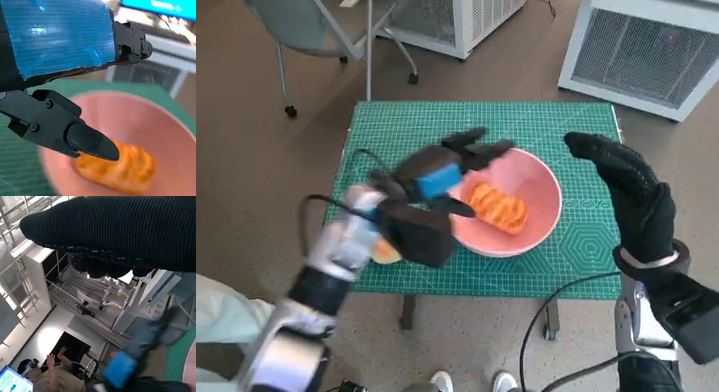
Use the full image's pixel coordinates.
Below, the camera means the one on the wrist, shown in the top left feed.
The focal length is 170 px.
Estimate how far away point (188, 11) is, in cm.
105.8
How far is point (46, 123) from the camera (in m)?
0.084
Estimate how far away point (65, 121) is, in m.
0.092
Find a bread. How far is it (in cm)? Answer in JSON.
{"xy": [120, 170], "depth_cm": 21.2}
